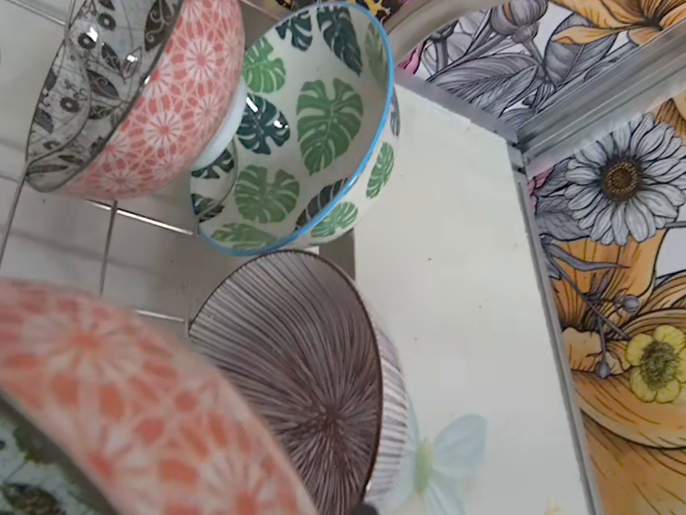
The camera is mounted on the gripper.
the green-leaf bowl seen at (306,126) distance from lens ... 30.3 centimetres
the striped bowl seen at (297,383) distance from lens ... 23.8 centimetres
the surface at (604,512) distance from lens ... 51.7 centimetres
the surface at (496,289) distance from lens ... 46.0 centimetres
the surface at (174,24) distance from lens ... 17.2 centimetres
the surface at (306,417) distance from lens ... 23.6 centimetres
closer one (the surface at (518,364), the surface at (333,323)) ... the surface at (333,323)
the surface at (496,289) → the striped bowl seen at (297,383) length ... 26.6 centimetres
